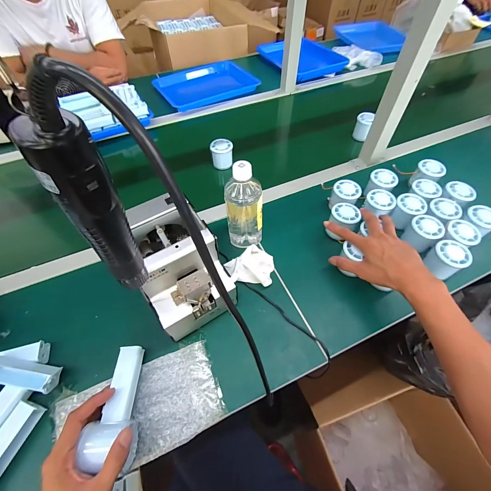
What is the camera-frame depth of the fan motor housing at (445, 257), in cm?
46.6
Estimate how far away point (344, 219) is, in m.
0.499
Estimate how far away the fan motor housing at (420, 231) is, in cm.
49.6
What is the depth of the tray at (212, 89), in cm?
94.3
